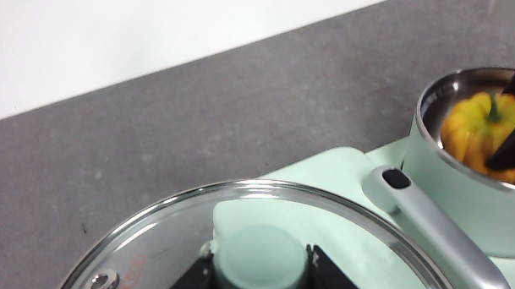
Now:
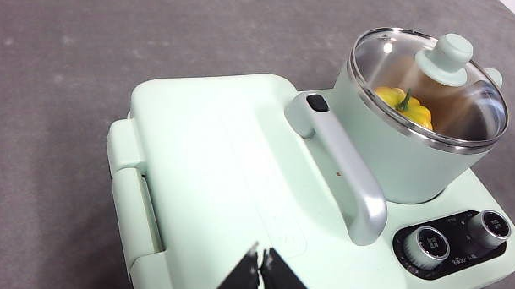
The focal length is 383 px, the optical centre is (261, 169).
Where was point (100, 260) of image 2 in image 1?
out of view
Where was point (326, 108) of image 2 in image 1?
[407, 182]
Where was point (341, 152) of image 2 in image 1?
[438, 232]
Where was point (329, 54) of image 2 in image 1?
[391, 91]
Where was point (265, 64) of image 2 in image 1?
[328, 123]
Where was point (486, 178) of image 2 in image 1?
out of view
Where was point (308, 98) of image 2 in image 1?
[384, 175]
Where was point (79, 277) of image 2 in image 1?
out of view
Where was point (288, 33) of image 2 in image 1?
[343, 82]
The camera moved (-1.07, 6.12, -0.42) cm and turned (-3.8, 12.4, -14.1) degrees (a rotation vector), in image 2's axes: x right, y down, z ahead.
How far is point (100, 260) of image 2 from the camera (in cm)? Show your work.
Match in image 1: out of view, so can't triangulate
Depth by eye ≈ 32.9 cm
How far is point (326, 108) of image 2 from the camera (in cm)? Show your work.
Match in image 1: (407, 182)
Lens distortion: small
Corrected for the turn = (407, 182) rotated by (3.8, -12.4, 14.1) degrees = (315, 180)
Parallax in y = 180 - 108 = 72 px
Pixels from centre = 180 - 169 = 11 px
Depth = (focal length × move down - pixels from centre × move ahead) / parallax = (383 × 6.12 - 11 × (-0.42)) / 72 = (2343.96 - (-4.62)) / 72 = 2348.58 / 72 = 32.6 cm
